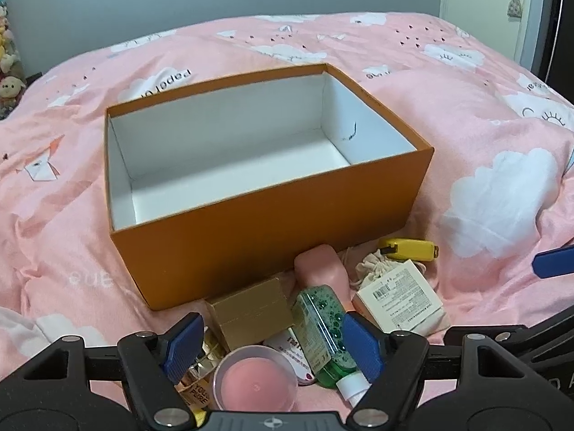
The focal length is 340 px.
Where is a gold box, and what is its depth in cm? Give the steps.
Location: (250, 314)
Opposite edges: (217, 328), (287, 302)
Span in pixels = sqrt((287 - 217)**2 + (328 - 302)**2) = 75 px
Physical span ~ 6.0 cm
Distance = focal length * physical span / span in pixels = 340 * 6.0 / 75 = 27.2 cm
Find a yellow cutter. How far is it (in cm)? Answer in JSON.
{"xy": [408, 248], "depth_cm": 31.7}
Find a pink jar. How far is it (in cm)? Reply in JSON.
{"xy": [255, 384], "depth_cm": 23.2}
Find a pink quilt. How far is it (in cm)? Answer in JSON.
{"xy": [498, 125], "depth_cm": 31.1}
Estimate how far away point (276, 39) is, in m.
0.850
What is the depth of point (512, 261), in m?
0.291
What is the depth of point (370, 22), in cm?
104.3
